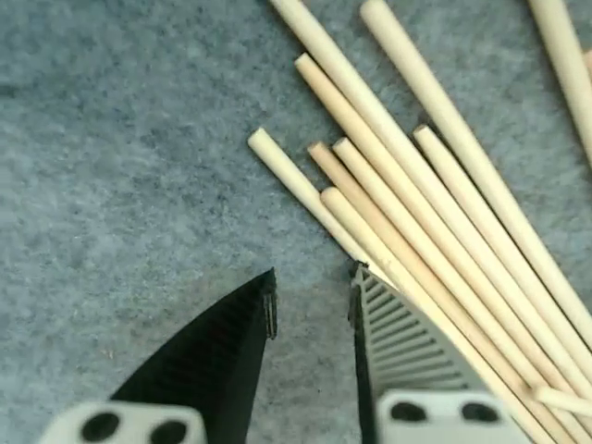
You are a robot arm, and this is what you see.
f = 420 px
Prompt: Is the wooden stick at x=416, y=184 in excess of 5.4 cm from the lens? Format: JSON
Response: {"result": true}

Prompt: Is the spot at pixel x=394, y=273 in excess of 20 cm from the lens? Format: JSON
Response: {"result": false}

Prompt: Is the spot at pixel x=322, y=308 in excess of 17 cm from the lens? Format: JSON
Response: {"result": false}

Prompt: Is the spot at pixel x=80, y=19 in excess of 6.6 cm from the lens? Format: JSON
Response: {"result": true}

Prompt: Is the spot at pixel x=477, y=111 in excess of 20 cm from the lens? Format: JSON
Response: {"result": false}

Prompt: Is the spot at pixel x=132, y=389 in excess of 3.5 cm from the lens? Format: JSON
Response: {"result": true}

